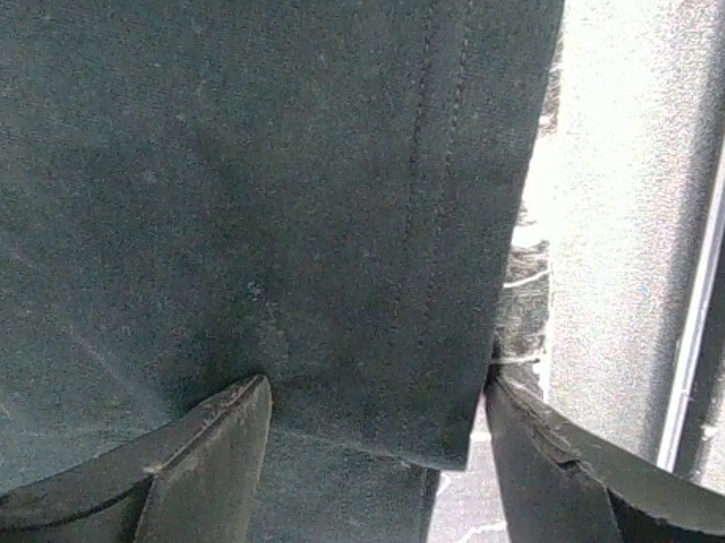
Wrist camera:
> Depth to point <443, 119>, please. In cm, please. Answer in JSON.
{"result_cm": 11.8}
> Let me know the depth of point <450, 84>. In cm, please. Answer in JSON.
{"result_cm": 11.6}
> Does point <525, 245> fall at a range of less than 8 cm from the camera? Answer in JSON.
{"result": false}
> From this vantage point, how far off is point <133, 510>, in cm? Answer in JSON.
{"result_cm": 7.5}
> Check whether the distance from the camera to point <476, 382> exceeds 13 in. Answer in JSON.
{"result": false}
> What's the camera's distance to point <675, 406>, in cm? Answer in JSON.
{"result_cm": 15.5}
